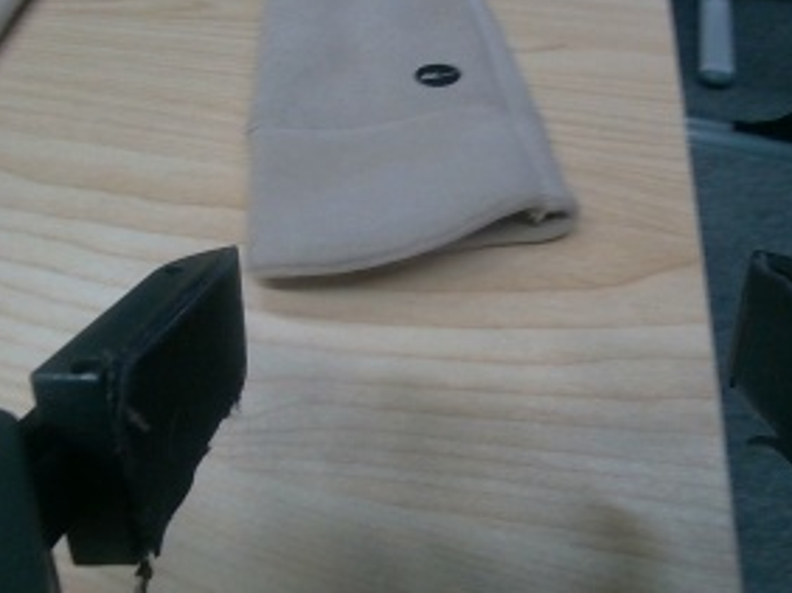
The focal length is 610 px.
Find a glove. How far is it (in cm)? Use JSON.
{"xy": [403, 167], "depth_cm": 17.0}
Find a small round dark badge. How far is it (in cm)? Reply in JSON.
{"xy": [436, 74], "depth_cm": 19.7}
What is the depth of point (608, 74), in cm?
21.6
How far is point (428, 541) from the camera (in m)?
0.11
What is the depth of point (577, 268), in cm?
15.5
